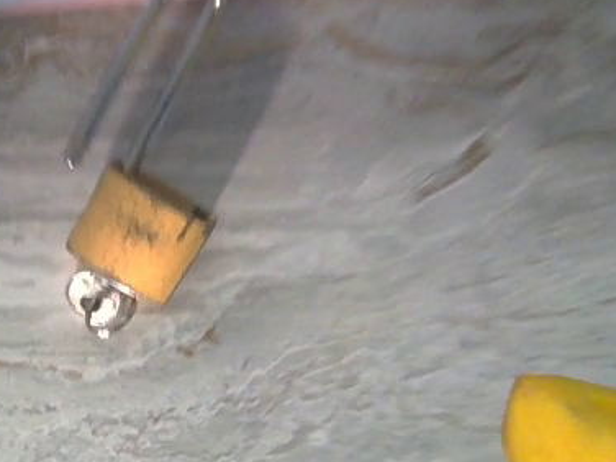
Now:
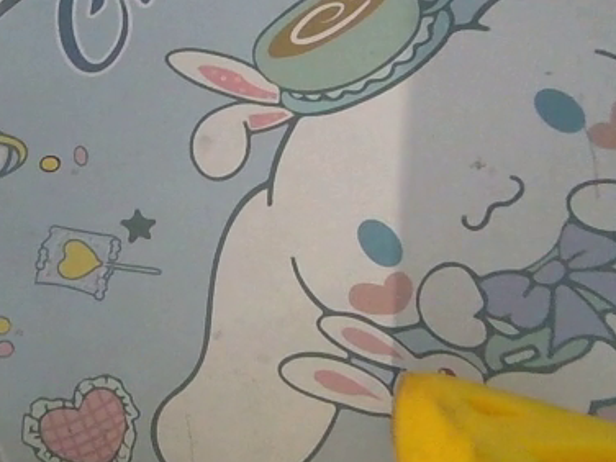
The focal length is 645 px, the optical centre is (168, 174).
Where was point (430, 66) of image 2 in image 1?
out of view
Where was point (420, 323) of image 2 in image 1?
out of view
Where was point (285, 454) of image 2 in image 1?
out of view
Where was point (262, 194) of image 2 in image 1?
out of view
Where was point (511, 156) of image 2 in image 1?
out of view
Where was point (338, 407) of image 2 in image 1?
out of view
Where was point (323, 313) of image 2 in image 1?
out of view
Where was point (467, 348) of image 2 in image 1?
out of view
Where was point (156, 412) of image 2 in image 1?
out of view
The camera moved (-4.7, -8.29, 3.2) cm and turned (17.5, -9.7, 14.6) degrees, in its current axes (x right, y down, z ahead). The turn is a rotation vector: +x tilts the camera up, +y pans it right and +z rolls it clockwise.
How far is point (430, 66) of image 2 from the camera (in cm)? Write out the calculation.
In image 1: out of view, so can't triangulate
Depth by eye: about 9.9 cm
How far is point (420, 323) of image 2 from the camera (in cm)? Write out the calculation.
In image 1: out of view, so can't triangulate
Depth by eye: about 9.2 cm
